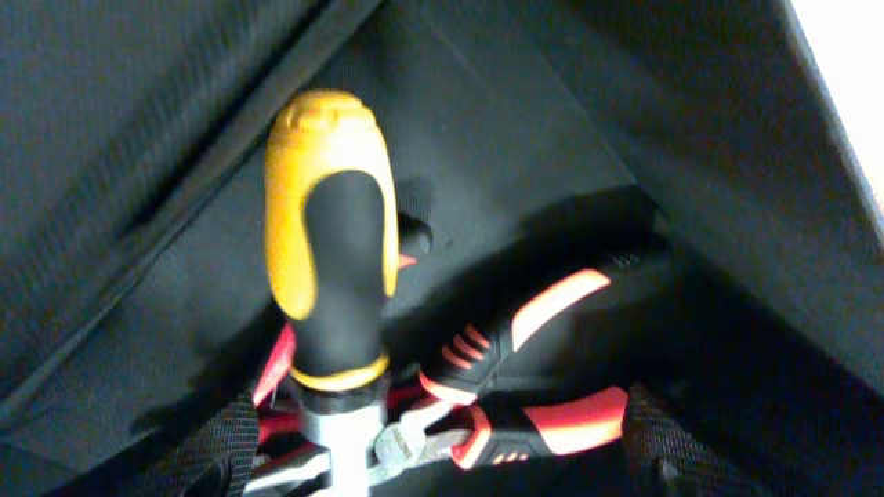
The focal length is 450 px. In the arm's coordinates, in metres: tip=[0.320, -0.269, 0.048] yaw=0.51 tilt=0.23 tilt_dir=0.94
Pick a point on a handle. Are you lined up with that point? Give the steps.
Handle: at (567, 428)
Where the gripper would land: (405, 294)
Error right in the image: about 0.051 m
Error up in the image: about -0.046 m
Image right, in the arm's axes = (cos(yaw), sin(yaw)) = (cos(0.51), sin(0.51)) = (0.873, 0.488)
Image up, in the arm's axes = (-sin(yaw), cos(yaw)) = (-0.488, 0.873)
Move = error right * image right + error up * image up = 0.051 * (0.873, 0.488) + (-0.046) * (-0.488, 0.873) = (0.067, -0.015) m
New position = tip + move = (0.320, -0.269) + (0.067, -0.015) = (0.387, -0.284) m
Distance to move = sqrt(0.067^2 + (-0.015)^2) = 0.069 m
Lined up (within 0.02 m)? 0.069 >= 0.02, so no
